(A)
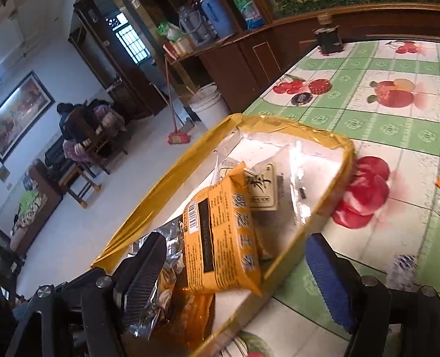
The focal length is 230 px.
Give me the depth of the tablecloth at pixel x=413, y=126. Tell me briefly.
7.5 inches.
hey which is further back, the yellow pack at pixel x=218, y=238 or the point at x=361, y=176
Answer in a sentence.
It would be the point at x=361, y=176.
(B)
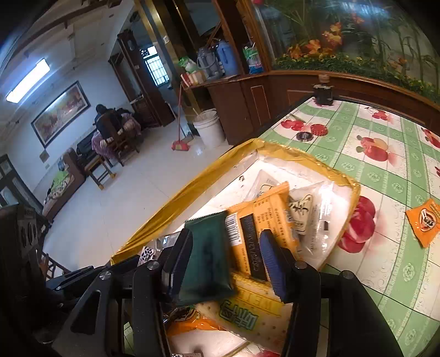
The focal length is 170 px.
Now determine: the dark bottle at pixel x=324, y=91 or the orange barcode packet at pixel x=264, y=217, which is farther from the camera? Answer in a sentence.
That would be the dark bottle.
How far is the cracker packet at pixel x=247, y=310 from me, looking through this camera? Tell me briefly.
Close to 3.7 inches.
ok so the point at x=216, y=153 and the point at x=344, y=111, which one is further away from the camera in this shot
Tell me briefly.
Probably the point at x=216, y=153.
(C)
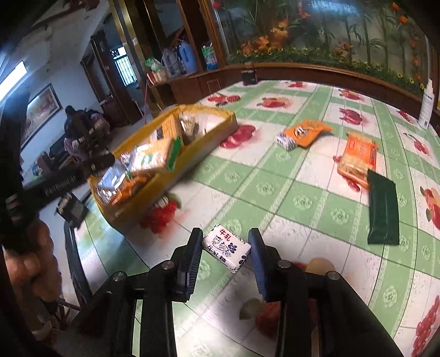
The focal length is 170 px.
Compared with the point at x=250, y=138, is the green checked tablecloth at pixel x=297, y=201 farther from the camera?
No
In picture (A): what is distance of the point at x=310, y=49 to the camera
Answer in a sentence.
It's roughly 18.5 inches from the lens.
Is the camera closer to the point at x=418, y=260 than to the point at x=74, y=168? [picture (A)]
Yes
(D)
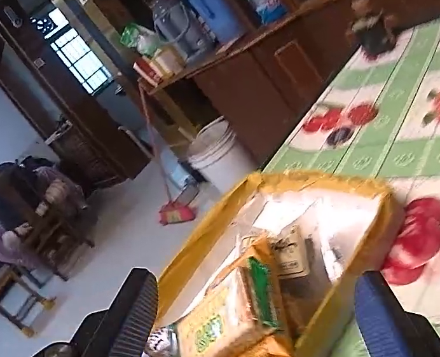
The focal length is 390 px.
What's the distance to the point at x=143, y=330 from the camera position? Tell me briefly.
Depth: 4.2 inches.
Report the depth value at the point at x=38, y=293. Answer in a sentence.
Its depth is about 114.2 inches.
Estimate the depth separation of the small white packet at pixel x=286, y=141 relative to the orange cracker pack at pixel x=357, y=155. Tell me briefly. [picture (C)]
Approximately 2.5 inches.
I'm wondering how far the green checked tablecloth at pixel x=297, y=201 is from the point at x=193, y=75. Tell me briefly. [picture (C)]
Close to 62.5 inches.
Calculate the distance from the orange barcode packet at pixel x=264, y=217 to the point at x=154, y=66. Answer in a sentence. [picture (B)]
I get 224.5 inches.
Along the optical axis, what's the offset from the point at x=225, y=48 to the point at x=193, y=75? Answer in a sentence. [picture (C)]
My estimate is 7.3 inches.
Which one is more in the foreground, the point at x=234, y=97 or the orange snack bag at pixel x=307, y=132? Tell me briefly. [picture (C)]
the orange snack bag at pixel x=307, y=132
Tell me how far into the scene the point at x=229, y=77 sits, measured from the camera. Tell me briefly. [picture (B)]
Roughly 49.8 inches.
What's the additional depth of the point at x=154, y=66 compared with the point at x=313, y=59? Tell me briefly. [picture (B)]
Roughly 119.6 inches farther from the camera.
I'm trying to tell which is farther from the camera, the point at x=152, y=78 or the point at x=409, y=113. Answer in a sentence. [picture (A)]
I think the point at x=152, y=78.
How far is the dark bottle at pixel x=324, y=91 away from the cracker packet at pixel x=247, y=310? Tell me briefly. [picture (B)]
~21.0 inches
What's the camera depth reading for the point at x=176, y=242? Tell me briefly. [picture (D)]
Roughly 91.7 inches.
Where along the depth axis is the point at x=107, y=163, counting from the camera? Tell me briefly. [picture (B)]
109.4 inches from the camera.
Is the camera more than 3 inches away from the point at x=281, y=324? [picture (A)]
Yes
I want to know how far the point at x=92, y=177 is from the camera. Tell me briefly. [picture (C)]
Close to 11.3 inches.
